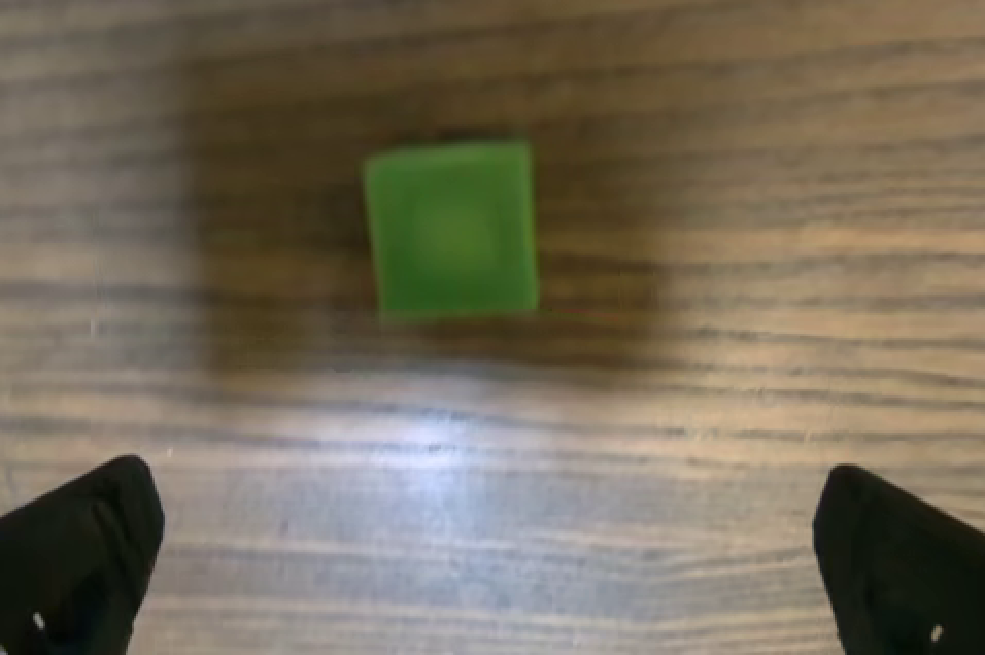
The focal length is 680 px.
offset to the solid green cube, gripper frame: 0.6 centimeters to the left, 3.7 centimeters up, 3.0 centimeters forward
